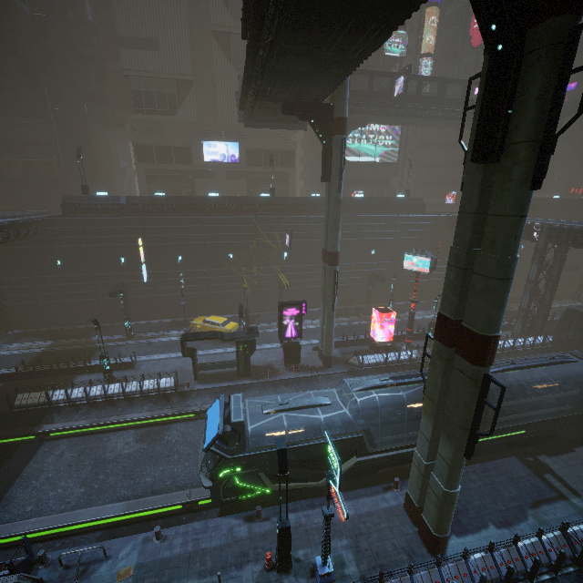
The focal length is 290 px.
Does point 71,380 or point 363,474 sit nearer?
point 363,474

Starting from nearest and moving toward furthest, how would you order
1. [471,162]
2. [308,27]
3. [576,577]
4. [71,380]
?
1. [471,162]
2. [308,27]
3. [576,577]
4. [71,380]

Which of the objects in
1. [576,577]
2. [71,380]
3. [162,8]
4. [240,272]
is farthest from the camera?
[162,8]

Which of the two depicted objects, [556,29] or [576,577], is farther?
[576,577]

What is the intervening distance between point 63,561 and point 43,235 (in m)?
29.3

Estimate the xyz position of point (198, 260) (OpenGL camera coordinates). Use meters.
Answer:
(-10.86, 3.66, -33.91)

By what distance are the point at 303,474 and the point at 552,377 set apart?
17.0 m

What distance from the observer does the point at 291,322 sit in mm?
24016

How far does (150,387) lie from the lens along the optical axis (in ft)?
72.4

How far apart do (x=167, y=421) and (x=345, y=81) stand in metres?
25.8

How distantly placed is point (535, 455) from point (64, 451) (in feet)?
93.5

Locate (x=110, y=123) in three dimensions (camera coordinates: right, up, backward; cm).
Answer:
(-2687, 2497, -4331)

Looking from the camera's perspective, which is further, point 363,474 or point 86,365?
point 86,365

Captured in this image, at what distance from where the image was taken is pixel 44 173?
131 feet

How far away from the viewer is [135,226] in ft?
103

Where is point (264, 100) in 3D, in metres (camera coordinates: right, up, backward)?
(-1.77, 12.58, -19.22)

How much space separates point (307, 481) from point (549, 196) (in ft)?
220

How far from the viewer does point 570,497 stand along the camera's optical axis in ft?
47.9

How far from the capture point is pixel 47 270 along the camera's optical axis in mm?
31016

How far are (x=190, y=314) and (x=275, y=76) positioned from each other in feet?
89.9

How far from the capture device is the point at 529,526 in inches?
524

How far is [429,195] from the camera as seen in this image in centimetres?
4866

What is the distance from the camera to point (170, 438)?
19.3 m
